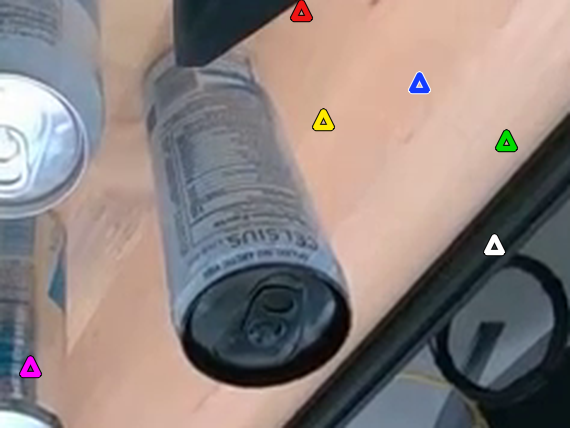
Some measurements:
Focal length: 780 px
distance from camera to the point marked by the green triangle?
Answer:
Around 43.0 cm.
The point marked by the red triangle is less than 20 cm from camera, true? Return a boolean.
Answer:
False
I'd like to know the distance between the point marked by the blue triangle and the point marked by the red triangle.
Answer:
Around 7.3 cm.
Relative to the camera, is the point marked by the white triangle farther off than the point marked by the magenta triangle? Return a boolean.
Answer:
True
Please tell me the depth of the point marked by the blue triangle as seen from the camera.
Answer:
Around 39.8 cm.
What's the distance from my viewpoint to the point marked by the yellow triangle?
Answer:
Around 39.8 cm.
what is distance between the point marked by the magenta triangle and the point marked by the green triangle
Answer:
Around 26.4 cm.
